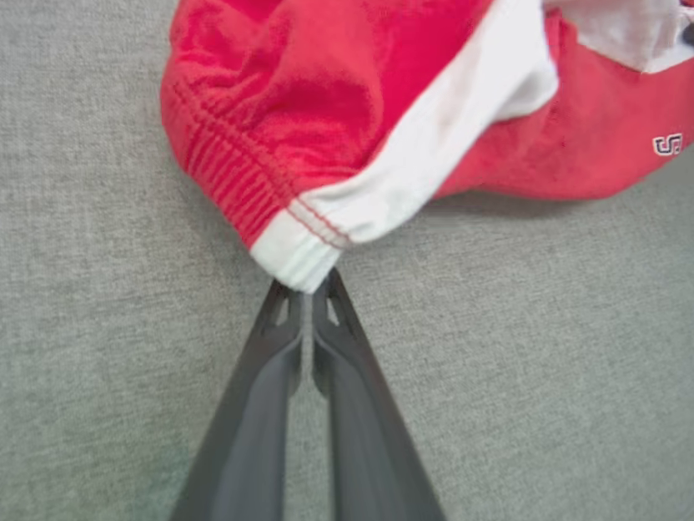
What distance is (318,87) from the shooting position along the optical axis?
88 millimetres

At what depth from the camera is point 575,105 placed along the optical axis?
15.8 cm

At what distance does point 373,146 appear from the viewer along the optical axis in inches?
3.74

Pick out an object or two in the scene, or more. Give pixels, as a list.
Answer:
- garment (429, 91)

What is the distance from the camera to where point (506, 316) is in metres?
0.16

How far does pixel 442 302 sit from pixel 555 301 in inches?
2.13

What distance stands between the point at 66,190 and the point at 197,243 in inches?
1.52

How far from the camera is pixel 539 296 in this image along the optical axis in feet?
0.55

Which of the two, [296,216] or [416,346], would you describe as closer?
[296,216]

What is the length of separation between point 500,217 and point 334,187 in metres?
0.10

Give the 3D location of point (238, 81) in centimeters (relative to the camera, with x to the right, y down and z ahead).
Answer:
(-2.6, -4.3, 9.4)

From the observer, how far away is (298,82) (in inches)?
3.43

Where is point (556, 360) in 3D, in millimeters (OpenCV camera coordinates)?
(78, 37, 162)

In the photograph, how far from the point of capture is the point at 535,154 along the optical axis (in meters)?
0.15

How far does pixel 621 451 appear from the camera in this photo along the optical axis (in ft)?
0.55

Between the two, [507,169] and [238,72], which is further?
[507,169]

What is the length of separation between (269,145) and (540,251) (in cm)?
12.9

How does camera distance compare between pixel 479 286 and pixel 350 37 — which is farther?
pixel 479 286
